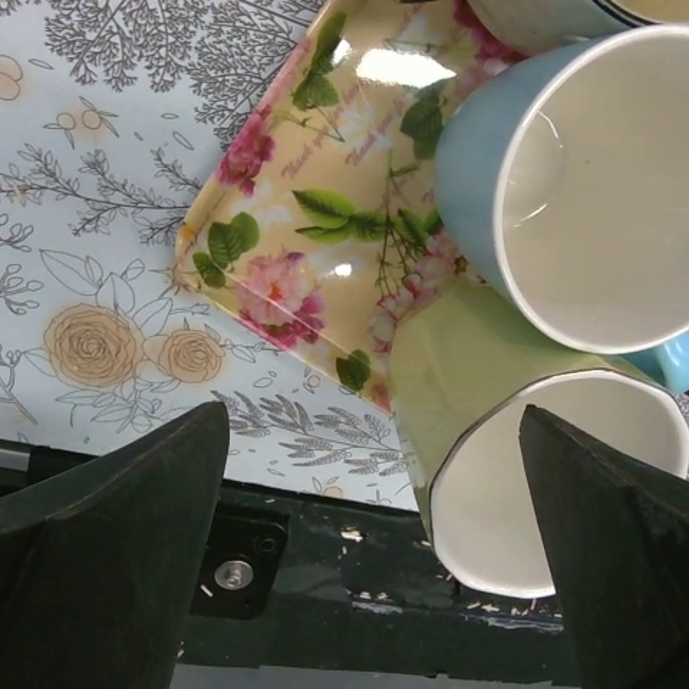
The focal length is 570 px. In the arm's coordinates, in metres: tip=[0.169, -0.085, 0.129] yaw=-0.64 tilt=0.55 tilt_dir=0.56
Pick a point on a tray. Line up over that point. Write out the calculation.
Tray: pixel (312, 236)
Where the gripper would land: (323, 301)
Error right in the picture ~ -0.004 m
Error up in the picture ~ 0.028 m
Picture right, in the arm's axes = (cos(yaw), sin(yaw)) = (cos(-0.64), sin(-0.64)) = (0.802, -0.597)
Picture up, in the arm's axes = (-sin(yaw), cos(yaw)) = (0.597, 0.802)
Move = error right * picture right + error up * picture up = -0.004 * (0.802, -0.597) + 0.028 * (0.597, 0.802) = (0.014, 0.025) m
Goal = tip + move = (0.169, -0.085) + (0.014, 0.025) = (0.183, -0.060) m
Length of the move = sqrt(0.014**2 + 0.025**2) = 0.029 m
Lined up to begin with (within 0.02 m)? 0.029 >= 0.02, so no
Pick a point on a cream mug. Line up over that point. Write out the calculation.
Cream mug: pixel (471, 362)
Where the gripper would land: (323, 301)
Error right in the picture ~ 0.036 m
Error up in the picture ~ 0.003 m
Picture right, in the arm's axes = (cos(yaw), sin(yaw)) = (cos(-0.64), sin(-0.64)) = (0.802, -0.597)
Picture up, in the arm's axes = (-sin(yaw), cos(yaw)) = (0.597, 0.802)
Move = error right * picture right + error up * picture up = 0.036 * (0.802, -0.597) + 0.003 * (0.597, 0.802) = (0.031, -0.019) m
Goal = tip + move = (0.169, -0.085) + (0.031, -0.019) = (0.200, -0.104) m
Length of the move = sqrt(0.031**2 + (-0.019)**2) = 0.036 m
Lined up to begin with (within 0.02 m)? 0.036 >= 0.02, so no
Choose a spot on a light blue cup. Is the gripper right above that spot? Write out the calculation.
Light blue cup: pixel (615, 272)
Where the gripper would land: (323, 301)
Error right in the picture ~ 0.086 m
Error up in the picture ~ 0.028 m
Picture right, in the arm's axes = (cos(yaw), sin(yaw)) = (cos(-0.64), sin(-0.64)) = (0.802, -0.597)
Picture up, in the arm's axes = (-sin(yaw), cos(yaw)) = (0.597, 0.802)
Move = error right * picture right + error up * picture up = 0.086 * (0.802, -0.597) + 0.028 * (0.597, 0.802) = (0.086, -0.029) m
Goal = tip + move = (0.169, -0.085) + (0.086, -0.029) = (0.255, -0.114) m
Length of the move = sqrt(0.086**2 + (-0.029)**2) = 0.091 m
Lined up (within 0.02 m)? 0.091 >= 0.02, so no
